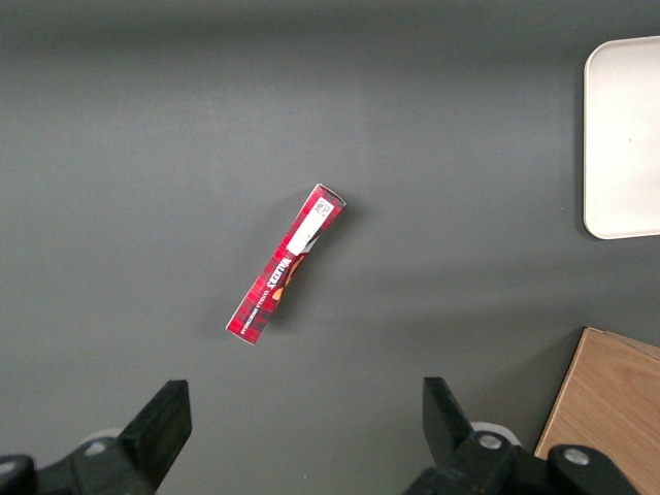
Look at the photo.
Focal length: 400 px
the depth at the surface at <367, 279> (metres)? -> Depth: 0.570 metres.
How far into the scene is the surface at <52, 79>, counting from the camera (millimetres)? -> Looks like 524 millimetres.
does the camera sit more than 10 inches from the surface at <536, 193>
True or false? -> true
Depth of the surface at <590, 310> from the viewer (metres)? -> 0.583 metres.
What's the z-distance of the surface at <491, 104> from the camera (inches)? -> Close to 21.1 inches.
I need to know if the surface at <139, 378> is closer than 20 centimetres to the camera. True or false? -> false
